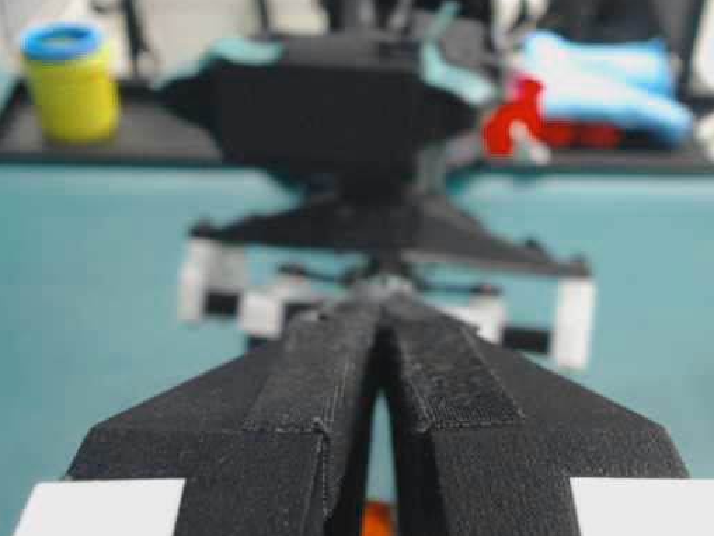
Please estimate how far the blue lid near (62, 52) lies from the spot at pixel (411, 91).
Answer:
57.9 cm
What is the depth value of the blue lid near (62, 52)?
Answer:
74.0 cm
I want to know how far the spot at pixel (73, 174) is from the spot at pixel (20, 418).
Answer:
28.9 cm
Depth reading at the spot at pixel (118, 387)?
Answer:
52.9 cm
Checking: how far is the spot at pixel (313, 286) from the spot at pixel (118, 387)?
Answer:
28.1 cm
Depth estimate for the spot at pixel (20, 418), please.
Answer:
50.8 cm
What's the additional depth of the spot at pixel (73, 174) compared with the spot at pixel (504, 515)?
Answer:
68.7 cm
